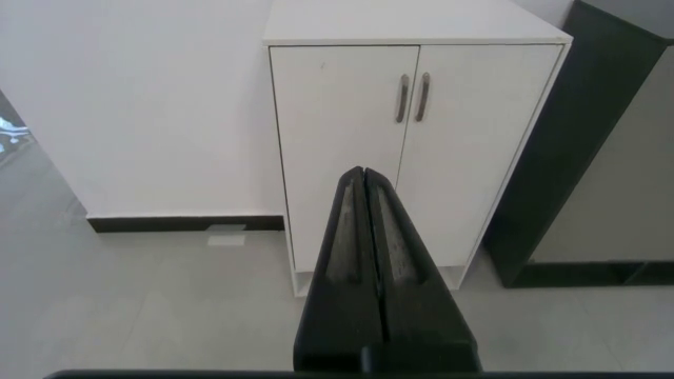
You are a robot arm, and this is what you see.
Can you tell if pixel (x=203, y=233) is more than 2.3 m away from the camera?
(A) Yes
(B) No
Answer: (B) No
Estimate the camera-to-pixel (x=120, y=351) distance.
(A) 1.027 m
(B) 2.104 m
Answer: (A) 1.027 m
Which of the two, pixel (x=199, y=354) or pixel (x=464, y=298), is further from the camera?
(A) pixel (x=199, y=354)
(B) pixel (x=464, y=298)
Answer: (B) pixel (x=464, y=298)
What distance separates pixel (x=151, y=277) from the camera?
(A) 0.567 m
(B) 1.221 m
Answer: (B) 1.221 m
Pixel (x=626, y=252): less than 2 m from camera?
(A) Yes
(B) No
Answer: (A) Yes
